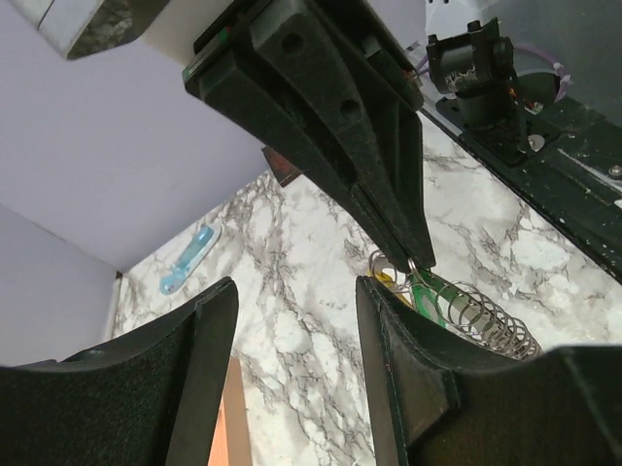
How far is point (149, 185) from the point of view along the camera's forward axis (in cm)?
78.8

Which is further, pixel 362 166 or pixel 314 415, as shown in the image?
pixel 314 415

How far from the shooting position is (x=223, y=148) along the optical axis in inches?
30.61

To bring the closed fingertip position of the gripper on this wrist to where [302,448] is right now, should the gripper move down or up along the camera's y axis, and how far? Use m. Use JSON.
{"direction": "down", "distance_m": 0.207}

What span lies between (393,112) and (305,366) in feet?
1.181

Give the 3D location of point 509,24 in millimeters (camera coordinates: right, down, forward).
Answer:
(328, -359, 633)

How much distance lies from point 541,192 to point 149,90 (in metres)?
0.644

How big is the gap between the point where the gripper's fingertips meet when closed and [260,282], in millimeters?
456

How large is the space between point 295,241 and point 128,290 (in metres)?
0.429

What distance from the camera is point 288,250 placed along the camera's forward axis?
60.5 centimetres

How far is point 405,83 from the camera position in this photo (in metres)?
0.179

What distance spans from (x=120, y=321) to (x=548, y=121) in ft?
2.625

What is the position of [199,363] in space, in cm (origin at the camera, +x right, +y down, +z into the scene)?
(-3.0, 3.2, 9.8)

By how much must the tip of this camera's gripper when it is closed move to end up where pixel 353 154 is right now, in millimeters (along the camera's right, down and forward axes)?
(23, -53, 8)

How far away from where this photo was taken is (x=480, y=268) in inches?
16.44

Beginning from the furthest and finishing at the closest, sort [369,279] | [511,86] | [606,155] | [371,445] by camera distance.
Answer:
[511,86], [606,155], [371,445], [369,279]

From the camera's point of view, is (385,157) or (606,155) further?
(606,155)

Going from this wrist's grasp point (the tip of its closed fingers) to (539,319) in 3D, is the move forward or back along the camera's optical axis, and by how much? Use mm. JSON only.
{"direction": "forward", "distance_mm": 207}

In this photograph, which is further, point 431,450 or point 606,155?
point 606,155

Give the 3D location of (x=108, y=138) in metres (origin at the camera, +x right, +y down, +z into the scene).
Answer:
(-0.387, -0.187, 0.709)

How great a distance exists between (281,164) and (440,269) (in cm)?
40.4

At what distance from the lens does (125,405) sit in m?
0.060

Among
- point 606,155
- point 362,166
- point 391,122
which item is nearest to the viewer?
point 362,166

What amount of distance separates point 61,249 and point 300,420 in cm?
66.1

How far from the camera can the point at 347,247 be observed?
1.780 feet

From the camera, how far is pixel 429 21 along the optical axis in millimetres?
430

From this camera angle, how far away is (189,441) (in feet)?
0.296
